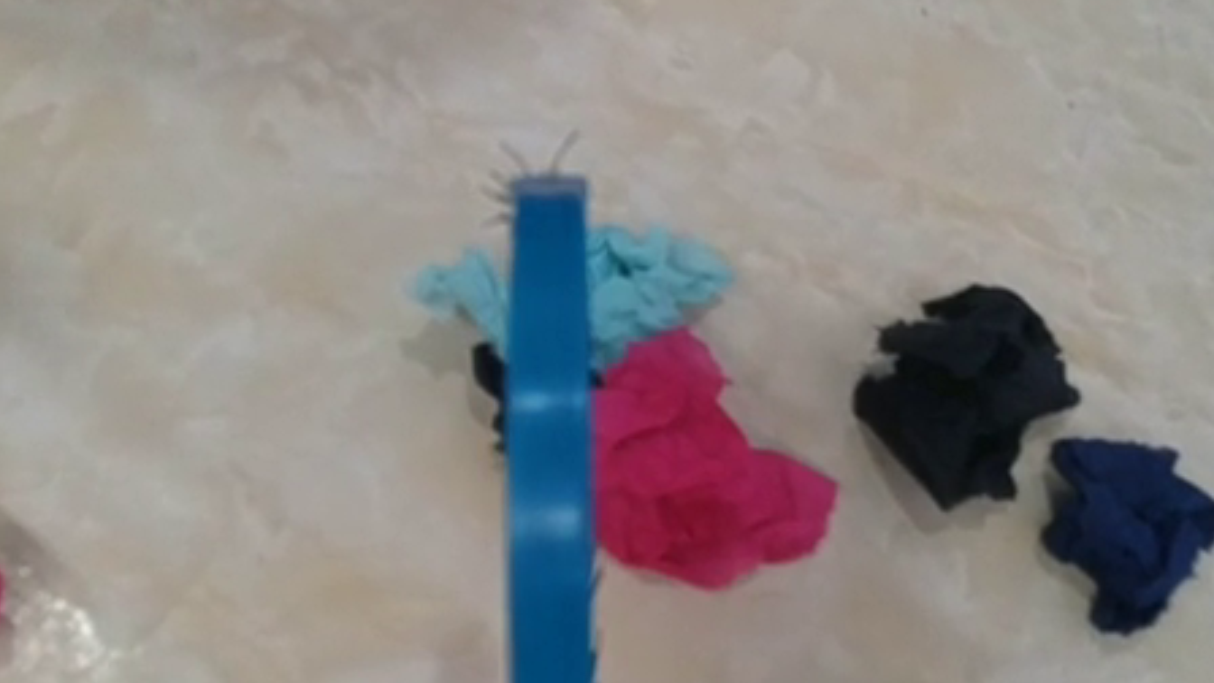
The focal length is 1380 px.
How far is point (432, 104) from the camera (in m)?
0.342
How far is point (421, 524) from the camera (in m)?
0.290
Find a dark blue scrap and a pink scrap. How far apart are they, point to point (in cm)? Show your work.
Dark blue scrap: pixel (1134, 527), depth ≈ 31.2 cm
Pink scrap: pixel (695, 505), depth ≈ 28.6 cm
Offset in the image plane ≈ 11.0 cm
Depth offset = 31.2 - 28.6 = 2.6 cm
Distance = √(offset in the image plane² + depth offset²) = √(11.0² + 2.6²) = 11.3 cm
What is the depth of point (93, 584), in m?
0.266
